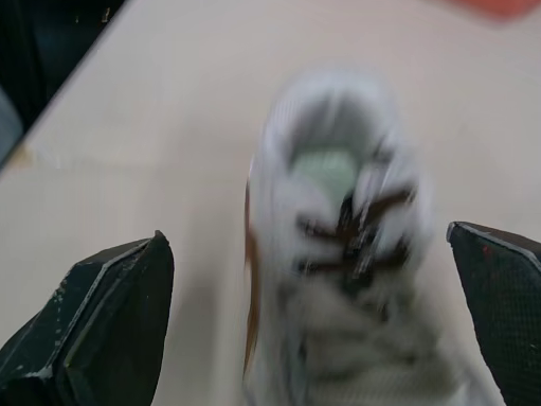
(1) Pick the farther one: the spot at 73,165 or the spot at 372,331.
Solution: spot at 73,165
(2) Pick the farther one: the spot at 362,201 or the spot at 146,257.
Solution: spot at 362,201
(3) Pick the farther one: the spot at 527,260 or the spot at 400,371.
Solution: spot at 400,371
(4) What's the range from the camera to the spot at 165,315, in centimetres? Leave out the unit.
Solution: 9.0
